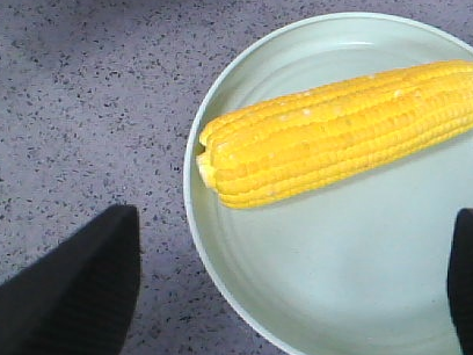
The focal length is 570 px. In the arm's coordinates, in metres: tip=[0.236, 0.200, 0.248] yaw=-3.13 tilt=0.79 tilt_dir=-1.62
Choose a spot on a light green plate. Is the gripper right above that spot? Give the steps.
Light green plate: pixel (335, 269)
Spot straight below the gripper: (268, 306)
Gap right in the image ~ 0.033 m
Gap up in the image ~ 0.019 m
Image right, in the arm's axes = (cos(yaw), sin(yaw)) = (cos(-3.13), sin(-3.13)) = (-1.000, -0.012)
Image up, in the arm's axes = (-sin(yaw), cos(yaw)) = (0.012, -1.000)
Move = gap right * image right + gap up * image up = 0.033 * (-1.000, -0.012) + 0.019 * (0.012, -1.000) = (-0.033, -0.019) m
New position = tip + move = (0.236, 0.200) + (-0.033, -0.019) = (0.203, 0.181) m
Distance to move = sqrt((-0.033)**2 + (-0.019)**2) = 0.038 m
Lined up (within 0.02 m)? 0.038 >= 0.02, so no
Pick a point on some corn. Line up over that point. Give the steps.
Corn: pixel (273, 150)
Spot straight below the gripper: (268, 306)
Gap right in the image ~ -0.001 m
Gap up in the image ~ 0.067 m
Image right, in the arm's axes = (cos(yaw), sin(yaw)) = (cos(-3.13), sin(-3.13)) = (-1.000, -0.012)
Image up, in the arm's axes = (-sin(yaw), cos(yaw)) = (0.012, -1.000)
Move = gap right * image right + gap up * image up = -0.001 * (-1.000, -0.012) + 0.067 * (0.012, -1.000) = (0.002, -0.067) m
New position = tip + move = (0.236, 0.200) + (0.002, -0.067) = (0.238, 0.133) m
Distance to move = sqrt(0.002**2 + (-0.067)**2) = 0.067 m
Lined up before moving (within 0.02 m)? 0.067 >= 0.02, so no
